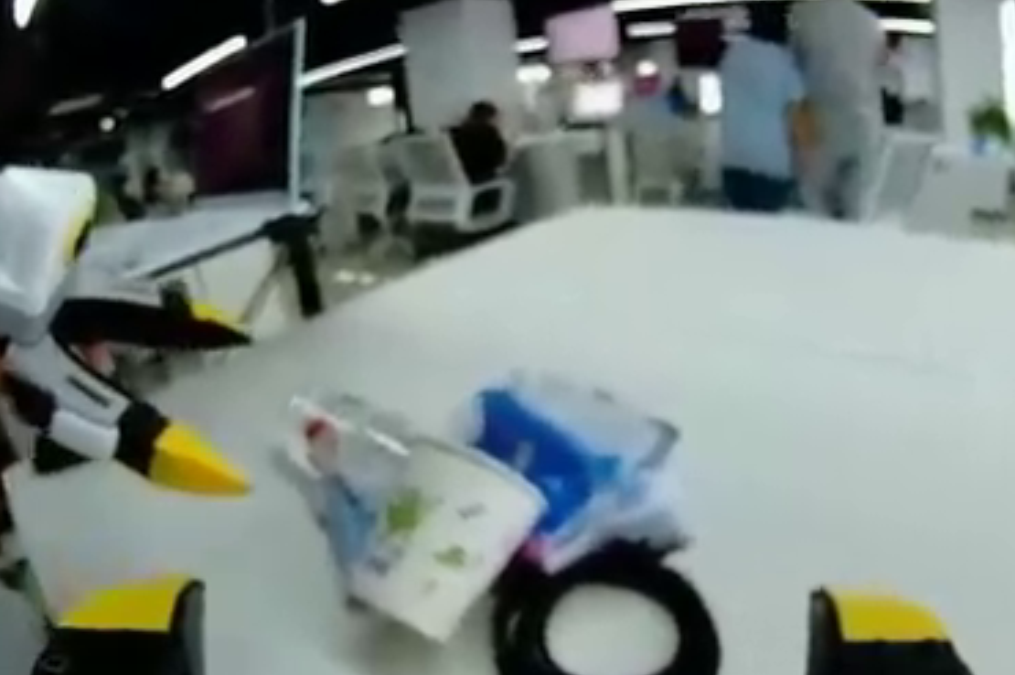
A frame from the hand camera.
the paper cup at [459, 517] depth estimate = 24.6 cm
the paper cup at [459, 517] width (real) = 5.7 cm
